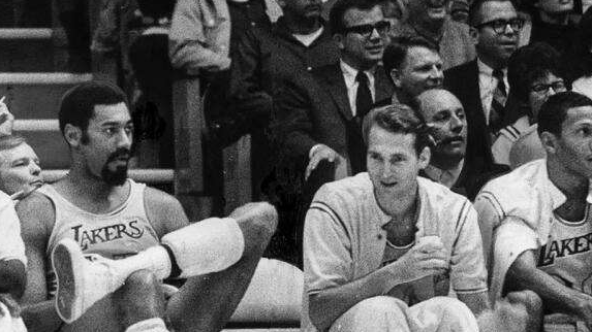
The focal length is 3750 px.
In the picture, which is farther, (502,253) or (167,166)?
(167,166)

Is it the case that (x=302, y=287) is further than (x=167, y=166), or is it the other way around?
(x=167, y=166)

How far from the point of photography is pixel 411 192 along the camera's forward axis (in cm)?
1207

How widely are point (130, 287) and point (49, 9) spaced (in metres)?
5.82

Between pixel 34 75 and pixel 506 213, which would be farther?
pixel 34 75

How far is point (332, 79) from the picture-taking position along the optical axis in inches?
585

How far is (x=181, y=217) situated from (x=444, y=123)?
7.90 feet

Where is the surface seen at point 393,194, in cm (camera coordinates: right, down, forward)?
(31, 9, 1203)

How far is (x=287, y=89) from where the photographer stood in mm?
14561

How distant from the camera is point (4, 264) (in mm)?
11309

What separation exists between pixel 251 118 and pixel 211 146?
244 mm

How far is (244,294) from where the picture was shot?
1214 cm

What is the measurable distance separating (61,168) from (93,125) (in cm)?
346

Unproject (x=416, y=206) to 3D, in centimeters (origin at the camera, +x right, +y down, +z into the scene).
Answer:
(39, 13, 1215)

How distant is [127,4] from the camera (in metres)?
15.6

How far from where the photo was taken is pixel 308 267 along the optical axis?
1189 centimetres

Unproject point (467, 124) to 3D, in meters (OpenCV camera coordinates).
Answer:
(0.67, -0.16, 14.82)

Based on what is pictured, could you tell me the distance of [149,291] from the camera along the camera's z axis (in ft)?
36.9

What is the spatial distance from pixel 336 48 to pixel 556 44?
70.6 inches

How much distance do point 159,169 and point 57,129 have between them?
1.50 ft

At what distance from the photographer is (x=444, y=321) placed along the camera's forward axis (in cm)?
1145
